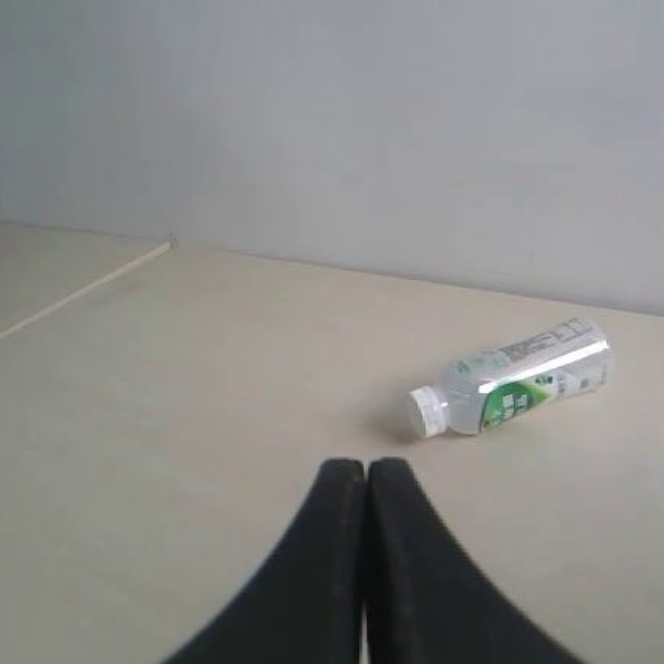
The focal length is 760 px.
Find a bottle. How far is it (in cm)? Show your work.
Position in the image: (489, 387)
Opposite edges: (410, 418), (607, 344)
Apparent size = sqrt((607 - 410)^2 + (418 - 344)^2) = 210 px
Real size ≈ 17.8 cm
Distance = focal length * real size / apparent size = 760 * 17.8 / 210 = 64.4 cm
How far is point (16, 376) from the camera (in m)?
0.87
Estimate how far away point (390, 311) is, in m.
0.87
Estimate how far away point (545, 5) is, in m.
0.69
